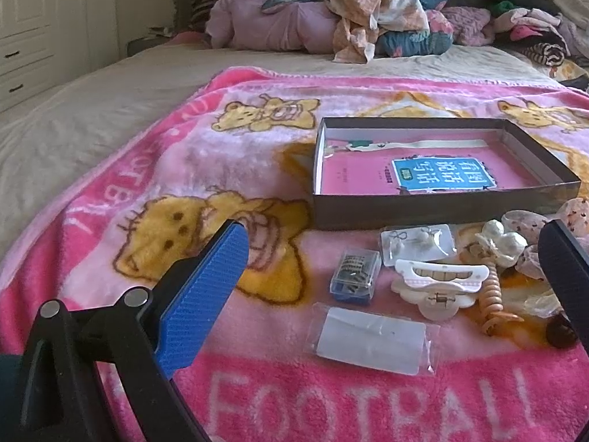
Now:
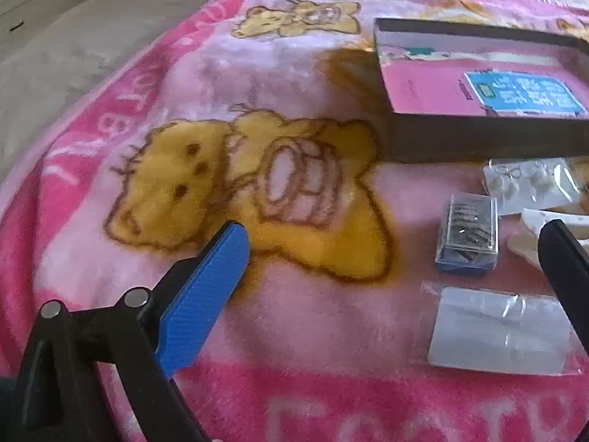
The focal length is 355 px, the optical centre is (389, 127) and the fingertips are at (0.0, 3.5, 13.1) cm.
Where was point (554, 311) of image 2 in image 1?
[409, 328]
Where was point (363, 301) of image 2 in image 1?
[280, 314]
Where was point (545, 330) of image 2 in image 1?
[400, 340]
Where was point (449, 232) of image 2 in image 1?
[338, 273]
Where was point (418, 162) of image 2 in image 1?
[334, 229]
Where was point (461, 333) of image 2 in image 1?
[338, 337]
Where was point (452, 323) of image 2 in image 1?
[333, 330]
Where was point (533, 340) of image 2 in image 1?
[390, 345]
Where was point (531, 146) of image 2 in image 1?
[430, 215]
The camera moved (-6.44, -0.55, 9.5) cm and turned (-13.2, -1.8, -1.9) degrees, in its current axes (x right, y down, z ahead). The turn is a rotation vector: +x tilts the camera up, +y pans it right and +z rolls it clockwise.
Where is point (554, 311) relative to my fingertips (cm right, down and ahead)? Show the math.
In image 1: (409, 328)
Lens distortion: too large to triangulate
Estimated depth ≈ 14.4 cm
Right of the camera ≈ 8.1 cm
Down from the camera ≈ 9.1 cm
From the fingertips = (right, down, depth) − fingertips = (8.1, 9.1, 14.4) − (0.0, 3.5, 13.1) = (8.1, 5.6, 1.3) cm
Would the fingertips close on that exact spot? no
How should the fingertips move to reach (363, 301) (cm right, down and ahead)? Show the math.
In image 1: (280, 314)
Lens distortion: too large to triangulate
Estimated depth ≈ 16.2 cm
Right of the camera ≈ -1.3 cm
Down from the camera ≈ 8.7 cm
From the fingertips = (right, down, depth) − fingertips = (-1.3, 8.7, 16.2) − (0.0, 3.5, 13.1) = (-1.3, 5.2, 3.1) cm
Would the fingertips close on that exact spot? no
